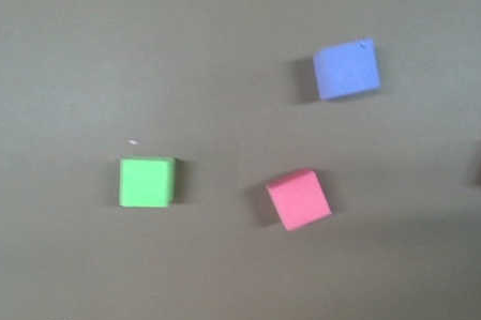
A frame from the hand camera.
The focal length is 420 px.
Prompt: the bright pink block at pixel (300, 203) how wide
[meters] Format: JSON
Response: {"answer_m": 0.06}

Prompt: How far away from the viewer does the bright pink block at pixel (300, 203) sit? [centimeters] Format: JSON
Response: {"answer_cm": 53}

